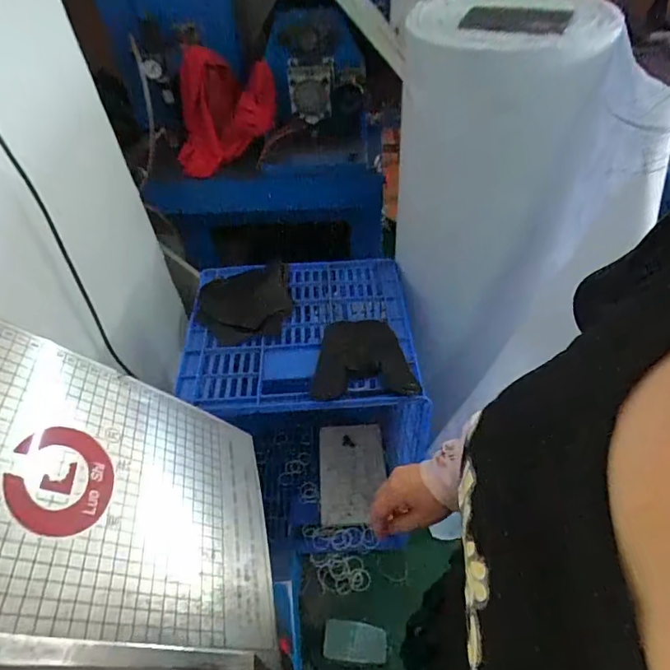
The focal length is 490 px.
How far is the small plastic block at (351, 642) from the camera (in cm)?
111.4
